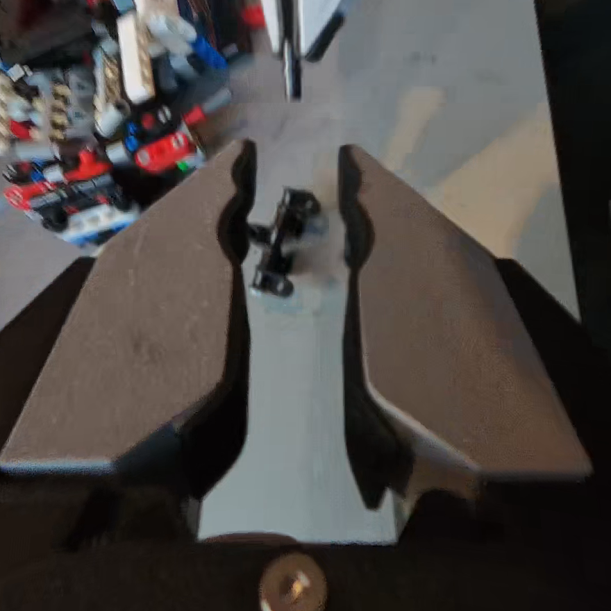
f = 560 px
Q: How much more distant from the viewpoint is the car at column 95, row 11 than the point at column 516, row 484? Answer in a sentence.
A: The distance from the camera to the car at column 95, row 11 exceeds that to the point at column 516, row 484 by 14.1 cm.
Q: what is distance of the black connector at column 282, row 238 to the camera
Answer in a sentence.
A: The black connector at column 282, row 238 is at a depth of 20.6 cm.
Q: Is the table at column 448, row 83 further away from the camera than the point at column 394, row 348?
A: Yep
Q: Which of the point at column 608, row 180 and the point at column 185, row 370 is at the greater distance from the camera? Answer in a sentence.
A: In terms of distance to the camera, between the point at column 608, row 180 and the point at column 185, row 370 the larger belongs to the point at column 608, row 180.
